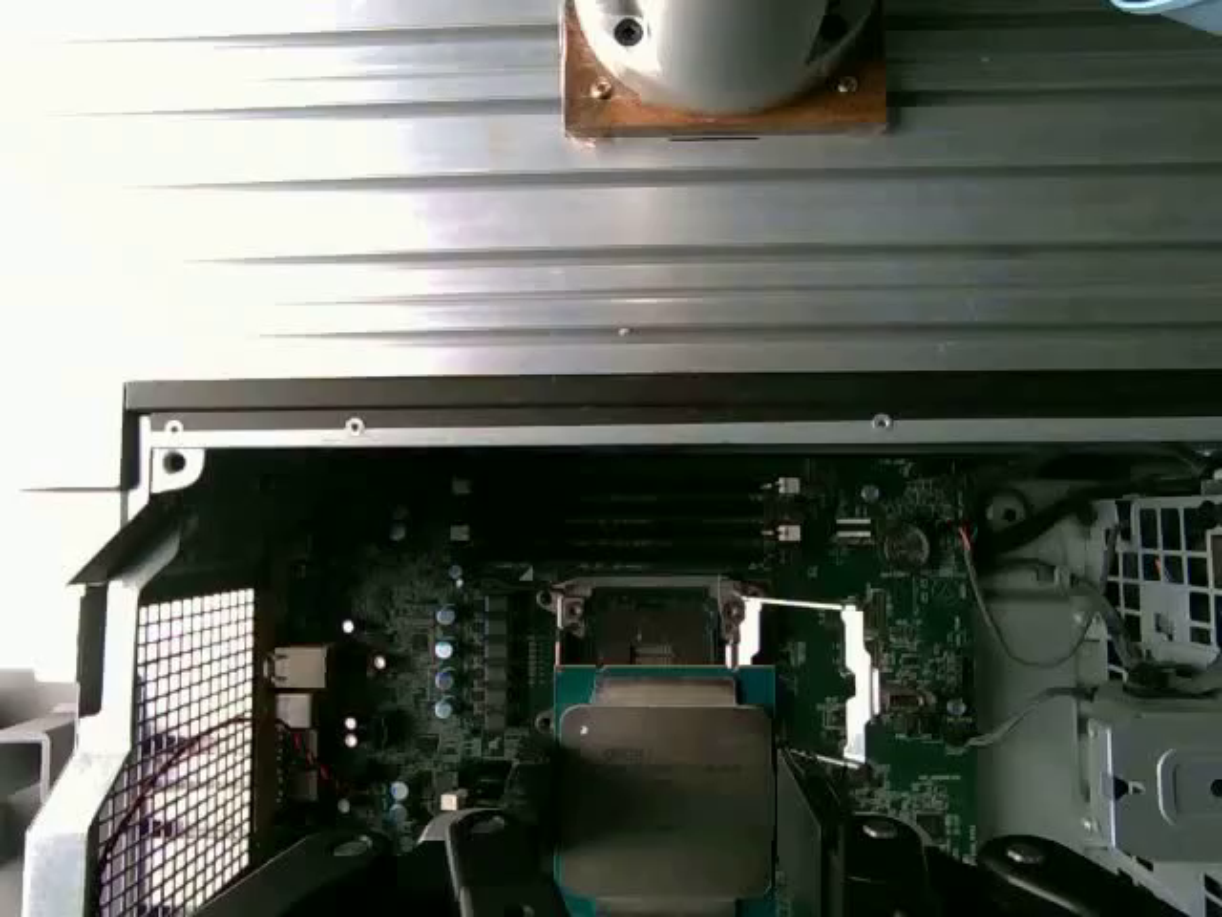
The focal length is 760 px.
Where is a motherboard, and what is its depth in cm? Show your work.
Pixel: (493, 574)
Edges: (329, 650), (972, 656)
Span in pixels = √((972 − 329)² + (656 − 650)²) = 643 px
Physical span ≈ 28.4 cm
Distance from the camera = focal length × physical span ÷ span in pixels = 760 × 28.4 ÷ 643 = 33.6 cm
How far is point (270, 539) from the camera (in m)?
0.29
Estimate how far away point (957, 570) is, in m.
0.34
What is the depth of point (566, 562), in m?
0.34
